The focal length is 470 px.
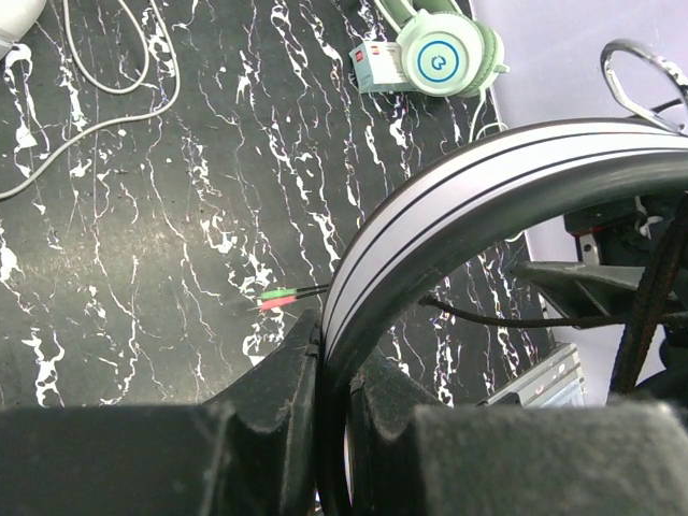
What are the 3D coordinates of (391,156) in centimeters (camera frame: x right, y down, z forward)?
(6.6, -14.0, 64.5)

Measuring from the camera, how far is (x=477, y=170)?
0.311 ft

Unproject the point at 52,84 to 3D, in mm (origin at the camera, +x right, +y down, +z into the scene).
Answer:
(-264, -157, 415)

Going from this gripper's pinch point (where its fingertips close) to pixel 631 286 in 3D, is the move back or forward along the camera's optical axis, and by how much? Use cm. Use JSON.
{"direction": "forward", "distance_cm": 11.6}

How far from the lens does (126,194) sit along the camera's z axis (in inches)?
17.44

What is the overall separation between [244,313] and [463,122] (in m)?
0.474

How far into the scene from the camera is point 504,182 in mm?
87

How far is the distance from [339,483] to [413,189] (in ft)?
0.215

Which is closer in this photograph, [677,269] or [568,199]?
[568,199]

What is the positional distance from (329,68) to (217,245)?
0.280 metres

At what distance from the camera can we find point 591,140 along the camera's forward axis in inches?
3.56

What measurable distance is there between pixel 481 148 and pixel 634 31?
73.7cm

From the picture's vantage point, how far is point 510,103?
2.708ft

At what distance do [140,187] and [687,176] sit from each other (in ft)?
1.488

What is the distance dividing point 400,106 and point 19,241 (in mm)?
494

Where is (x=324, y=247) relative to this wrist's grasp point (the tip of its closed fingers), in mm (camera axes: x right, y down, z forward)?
(-20, -31, 417)

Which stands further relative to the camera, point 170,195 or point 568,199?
point 170,195

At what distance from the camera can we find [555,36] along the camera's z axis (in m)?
0.741

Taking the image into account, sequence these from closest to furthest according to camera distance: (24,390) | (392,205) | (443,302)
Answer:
1. (392,205)
2. (24,390)
3. (443,302)

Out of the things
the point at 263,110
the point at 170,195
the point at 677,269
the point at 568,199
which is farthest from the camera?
the point at 263,110

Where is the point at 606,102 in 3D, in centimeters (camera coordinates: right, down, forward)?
(40.0, -23.6, 70.6)

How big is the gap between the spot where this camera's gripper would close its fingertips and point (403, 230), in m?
0.061

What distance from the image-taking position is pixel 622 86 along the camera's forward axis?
684mm

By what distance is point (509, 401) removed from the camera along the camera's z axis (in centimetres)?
73.7

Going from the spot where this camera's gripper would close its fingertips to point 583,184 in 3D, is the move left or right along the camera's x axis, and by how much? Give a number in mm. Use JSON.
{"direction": "right", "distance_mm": 46}

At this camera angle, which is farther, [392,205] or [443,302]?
[443,302]

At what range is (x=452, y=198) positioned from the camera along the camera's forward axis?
0.304 feet
